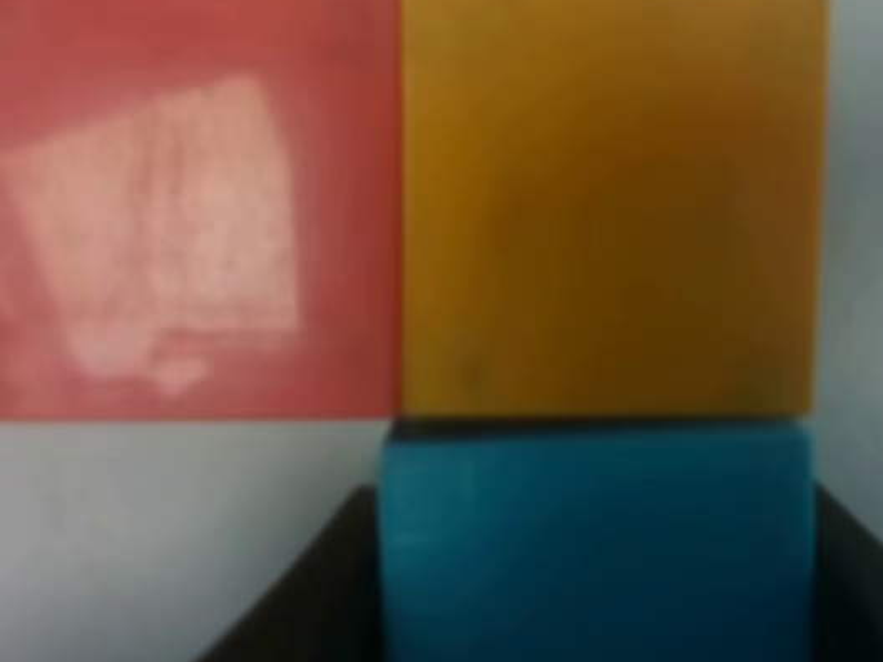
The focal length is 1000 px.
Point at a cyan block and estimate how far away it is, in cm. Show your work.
Pixel: (594, 544)
Edge pixels: (380, 547), (813, 547)
Size in the image = 813 − 380 = 433 px
True size ≈ 4.4 cm
Distance = focal length × true size ÷ size in the image = 1000 × 4.4 ÷ 433 = 10.2 cm
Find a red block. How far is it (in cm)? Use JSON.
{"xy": [193, 181], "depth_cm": 9.6}
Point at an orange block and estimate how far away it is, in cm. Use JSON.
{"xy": [611, 193], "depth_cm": 9.7}
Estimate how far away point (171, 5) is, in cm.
9.4
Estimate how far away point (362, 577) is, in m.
0.103
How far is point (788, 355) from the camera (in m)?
0.101
